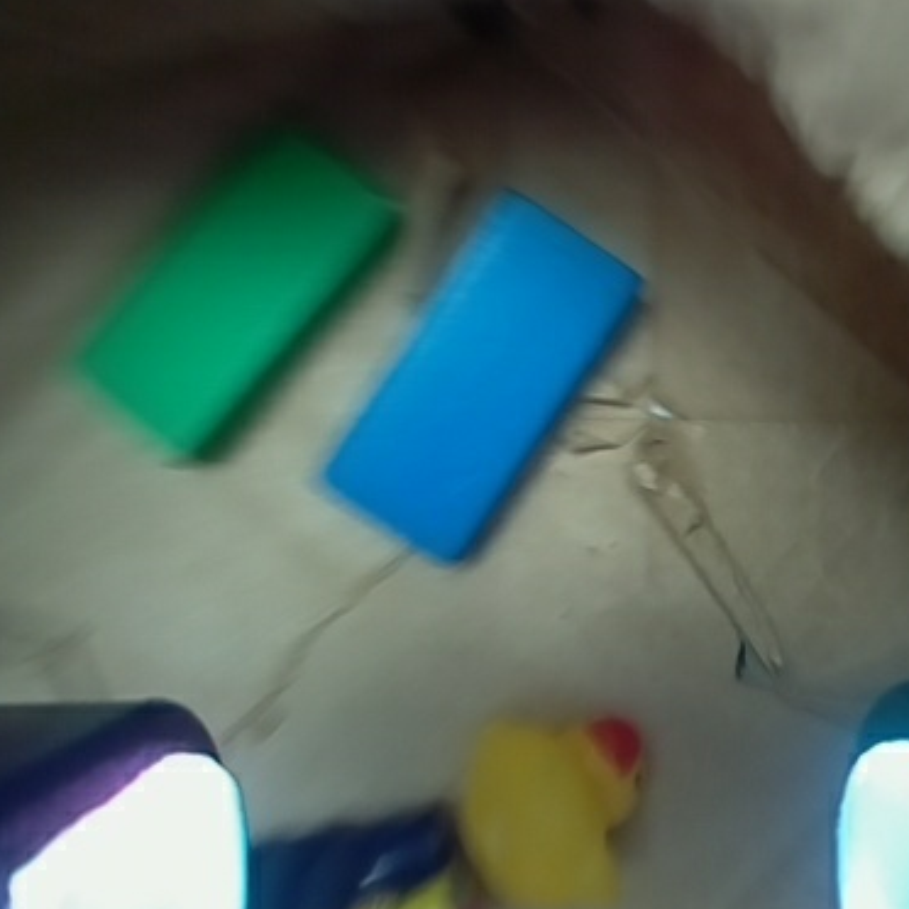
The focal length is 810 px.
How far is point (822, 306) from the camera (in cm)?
15.2
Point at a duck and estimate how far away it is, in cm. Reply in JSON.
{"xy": [546, 807], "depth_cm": 13.5}
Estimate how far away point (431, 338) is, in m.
0.137
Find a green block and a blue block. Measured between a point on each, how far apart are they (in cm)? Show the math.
Green block: at (238, 287), depth ~ 14.4 cm
Blue block: at (485, 375), depth ~ 13.8 cm
Gap in the image plane ~ 4.8 cm
Depth gap = 14.4 - 13.8 = 0.6 cm
Total distance = sqrt(gap in the image plane**2 + depth gap**2) = sqrt(4.8**2 + 0.6**2) = 4.8 cm
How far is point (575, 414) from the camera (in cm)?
15.3
